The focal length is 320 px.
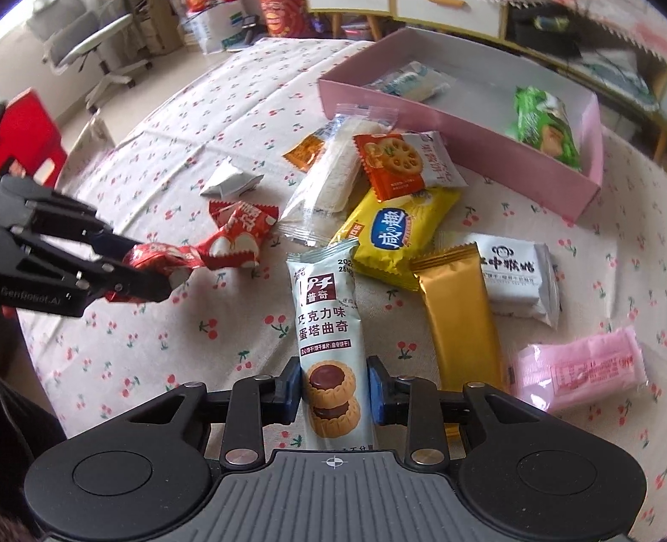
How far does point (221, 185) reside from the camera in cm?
23.5

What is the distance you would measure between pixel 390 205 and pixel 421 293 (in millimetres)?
63

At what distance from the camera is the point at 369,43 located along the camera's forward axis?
388 millimetres

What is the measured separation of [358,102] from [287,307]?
0.185 metres

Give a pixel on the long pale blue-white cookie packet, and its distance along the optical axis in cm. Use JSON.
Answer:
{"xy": [327, 334], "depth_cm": 13.0}

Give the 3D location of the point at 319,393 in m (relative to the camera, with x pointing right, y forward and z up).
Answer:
(-0.006, 0.118, -0.048)

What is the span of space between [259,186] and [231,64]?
1.115 feet

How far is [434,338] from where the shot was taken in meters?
0.159

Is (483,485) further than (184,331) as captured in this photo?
No

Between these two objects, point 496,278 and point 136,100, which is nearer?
point 496,278

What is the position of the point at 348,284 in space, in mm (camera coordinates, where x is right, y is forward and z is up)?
(7, 142, -6)

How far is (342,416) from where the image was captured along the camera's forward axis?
0.113 meters

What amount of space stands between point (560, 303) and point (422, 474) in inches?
7.11

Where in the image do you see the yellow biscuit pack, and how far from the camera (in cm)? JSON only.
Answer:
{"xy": [394, 231], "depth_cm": 18.6}

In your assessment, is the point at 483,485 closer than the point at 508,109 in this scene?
Yes

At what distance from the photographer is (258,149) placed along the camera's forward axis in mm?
279

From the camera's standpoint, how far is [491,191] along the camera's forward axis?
0.223m

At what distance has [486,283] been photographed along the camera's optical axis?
17.0cm

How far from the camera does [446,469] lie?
0.052 metres
